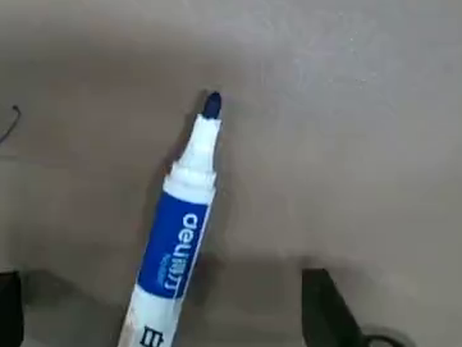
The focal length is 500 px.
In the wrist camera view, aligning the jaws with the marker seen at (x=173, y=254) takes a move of 3 millimetres right and 15 millimetres up.
